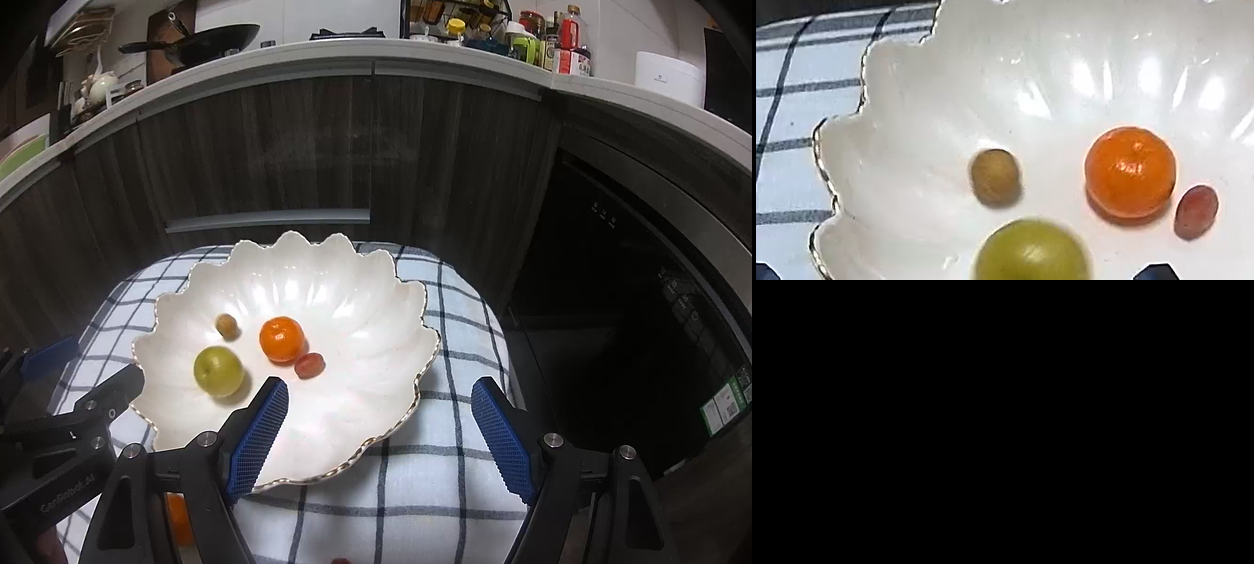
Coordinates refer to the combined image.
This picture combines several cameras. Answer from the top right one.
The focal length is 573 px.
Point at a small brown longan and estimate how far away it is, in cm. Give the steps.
Pixel: (993, 178)
Endpoints: (995, 149), (995, 208)
Span in the image = 208 - 149 = 59 px
True span ≈ 3.0 cm
Depth = focal length × true span / span in the image = 573 × 3.0 / 59 = 29.1 cm
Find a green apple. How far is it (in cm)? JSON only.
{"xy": [1030, 277], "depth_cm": 21.8}
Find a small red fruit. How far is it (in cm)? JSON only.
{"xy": [1196, 212], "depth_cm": 25.5}
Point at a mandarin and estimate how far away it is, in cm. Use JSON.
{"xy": [1131, 170], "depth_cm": 25.6}
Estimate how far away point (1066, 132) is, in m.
0.323
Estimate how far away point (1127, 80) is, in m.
0.330
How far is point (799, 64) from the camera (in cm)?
39.5
